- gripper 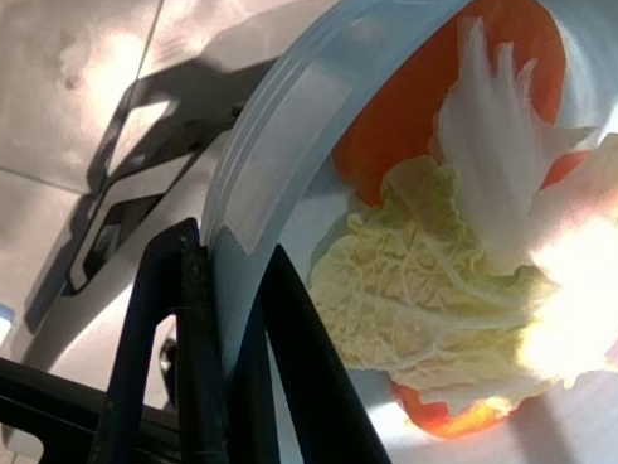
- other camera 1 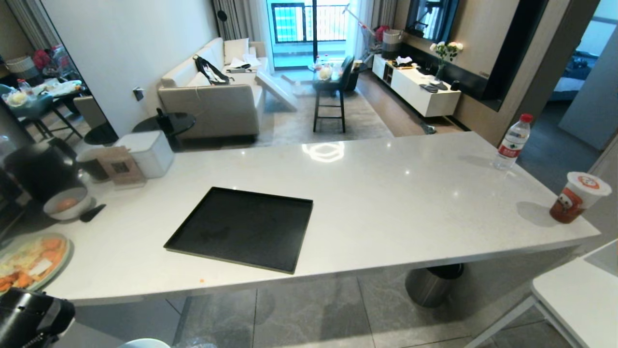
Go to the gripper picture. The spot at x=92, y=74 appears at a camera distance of 1.016 m.
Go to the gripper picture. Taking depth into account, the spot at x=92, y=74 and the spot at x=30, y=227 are 0.234 m apart.
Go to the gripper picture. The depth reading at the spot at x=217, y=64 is 1.031 m.
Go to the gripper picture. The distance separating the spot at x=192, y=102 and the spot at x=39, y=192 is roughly 0.241 m.
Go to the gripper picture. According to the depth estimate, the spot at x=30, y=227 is 1.089 m from the camera.
